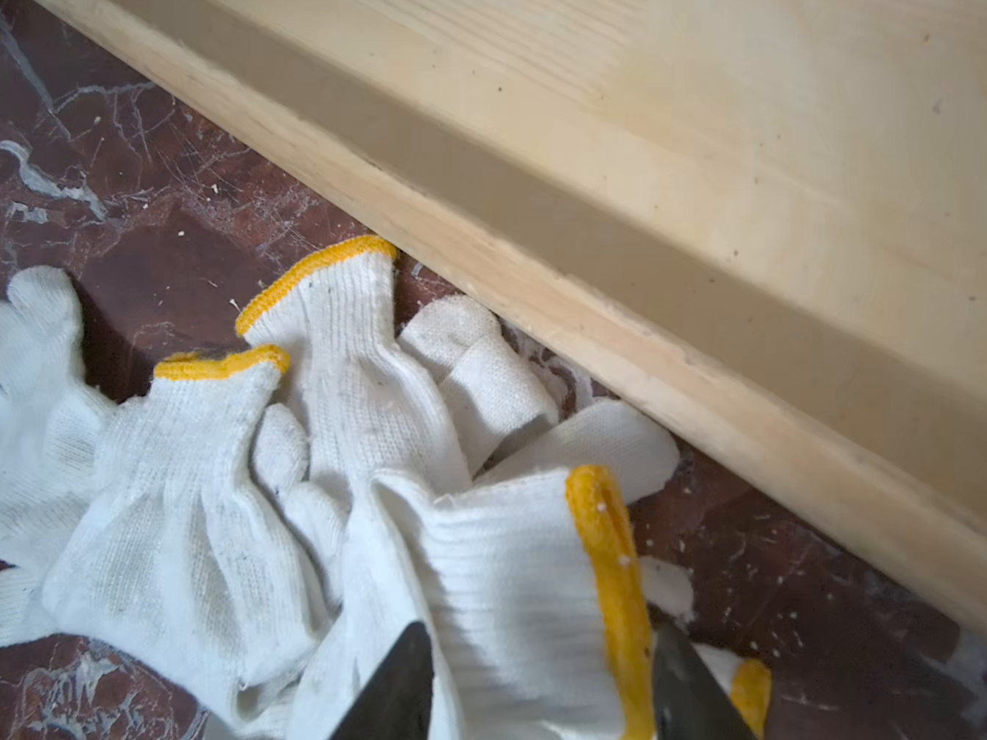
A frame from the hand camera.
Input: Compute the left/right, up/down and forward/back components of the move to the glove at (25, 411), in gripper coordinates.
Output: 23.8 centimeters to the left, 3.3 centimeters down, 13.0 centimeters forward
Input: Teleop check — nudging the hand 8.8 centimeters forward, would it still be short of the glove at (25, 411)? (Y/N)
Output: Y
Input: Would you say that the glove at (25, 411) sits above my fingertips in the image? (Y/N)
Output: Y
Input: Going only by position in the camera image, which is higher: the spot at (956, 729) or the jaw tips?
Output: the jaw tips
